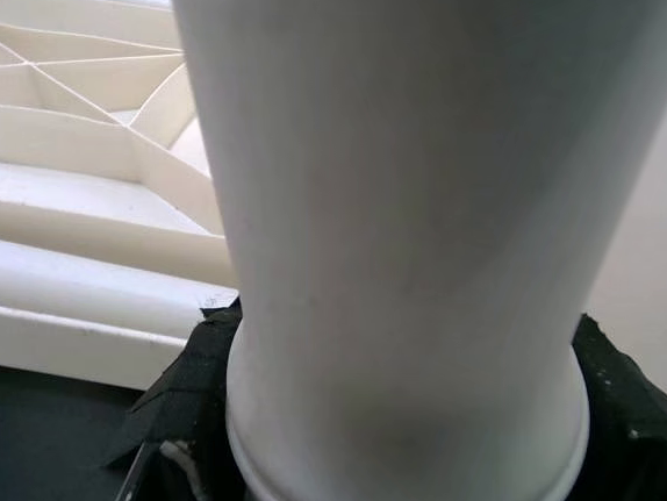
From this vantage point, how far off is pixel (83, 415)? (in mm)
156 mm.
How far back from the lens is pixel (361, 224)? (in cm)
5.0 cm.
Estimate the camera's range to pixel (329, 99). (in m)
0.045 m.
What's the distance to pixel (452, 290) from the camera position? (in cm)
5.3 cm.
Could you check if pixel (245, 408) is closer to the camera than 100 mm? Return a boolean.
True
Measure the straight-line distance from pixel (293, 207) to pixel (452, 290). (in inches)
0.8 in.
